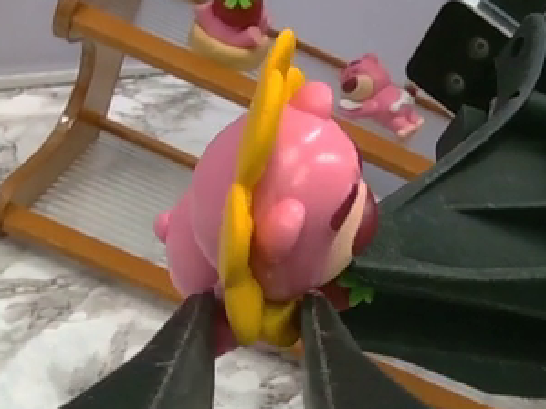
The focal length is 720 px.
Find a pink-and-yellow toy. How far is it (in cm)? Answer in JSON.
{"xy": [273, 218], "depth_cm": 11.7}
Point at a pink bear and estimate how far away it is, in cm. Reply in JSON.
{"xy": [316, 218], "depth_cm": 12.0}
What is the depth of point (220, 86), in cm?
44.5
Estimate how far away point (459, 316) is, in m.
0.176
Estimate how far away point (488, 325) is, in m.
0.179
